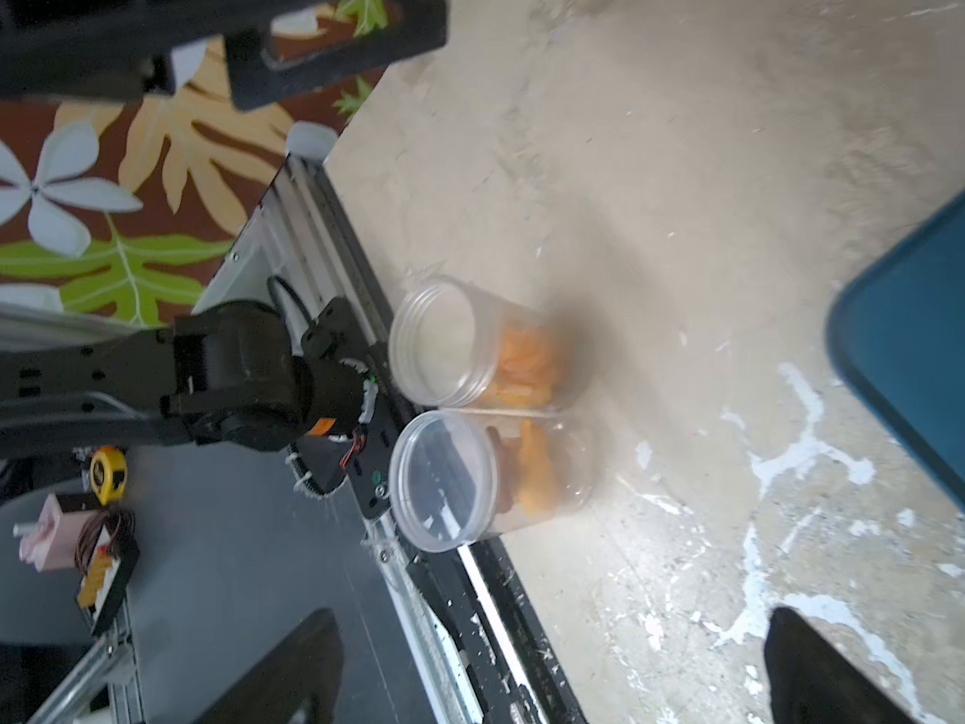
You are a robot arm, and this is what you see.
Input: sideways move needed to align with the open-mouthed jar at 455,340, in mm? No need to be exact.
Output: 50 mm left
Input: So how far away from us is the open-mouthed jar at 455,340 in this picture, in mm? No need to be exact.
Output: 243 mm
